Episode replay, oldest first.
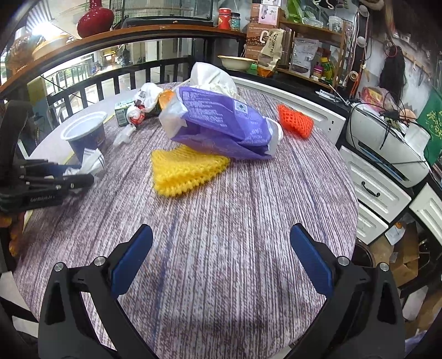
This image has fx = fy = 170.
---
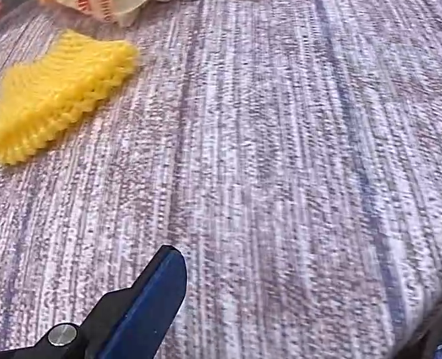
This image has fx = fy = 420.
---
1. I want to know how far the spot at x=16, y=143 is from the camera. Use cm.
Approximately 20.8cm.
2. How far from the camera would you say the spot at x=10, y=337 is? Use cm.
Approximately 15.9cm.
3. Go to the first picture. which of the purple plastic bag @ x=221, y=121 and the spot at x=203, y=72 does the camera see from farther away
The spot at x=203, y=72.
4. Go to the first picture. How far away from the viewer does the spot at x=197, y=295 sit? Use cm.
Approximately 11.4cm.
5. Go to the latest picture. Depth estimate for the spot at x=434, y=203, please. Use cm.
Approximately 15.3cm.
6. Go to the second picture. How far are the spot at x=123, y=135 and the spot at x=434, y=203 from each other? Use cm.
Approximately 15.5cm.
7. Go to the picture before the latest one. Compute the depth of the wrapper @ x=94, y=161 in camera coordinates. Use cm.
Approximately 17.9cm.
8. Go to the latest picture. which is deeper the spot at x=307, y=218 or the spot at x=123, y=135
The spot at x=123, y=135.
